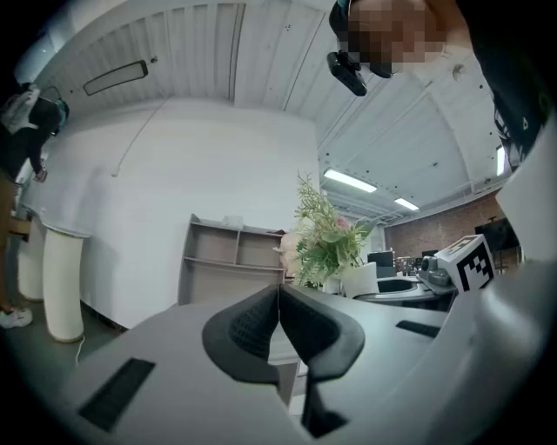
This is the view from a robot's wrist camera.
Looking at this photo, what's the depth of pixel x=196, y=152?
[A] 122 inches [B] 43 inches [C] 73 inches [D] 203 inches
B
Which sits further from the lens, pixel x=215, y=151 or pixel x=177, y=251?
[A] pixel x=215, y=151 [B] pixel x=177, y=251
A
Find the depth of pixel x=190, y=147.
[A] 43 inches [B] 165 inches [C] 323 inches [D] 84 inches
A
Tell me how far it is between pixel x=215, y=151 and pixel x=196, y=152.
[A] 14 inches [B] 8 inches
B
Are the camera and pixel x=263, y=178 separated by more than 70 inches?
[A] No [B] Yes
A
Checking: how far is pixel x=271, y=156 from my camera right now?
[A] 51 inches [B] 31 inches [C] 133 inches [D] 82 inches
A
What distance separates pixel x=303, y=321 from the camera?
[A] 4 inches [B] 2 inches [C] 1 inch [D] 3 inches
D
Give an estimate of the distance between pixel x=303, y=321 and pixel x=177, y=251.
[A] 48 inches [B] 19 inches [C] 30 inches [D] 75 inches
A
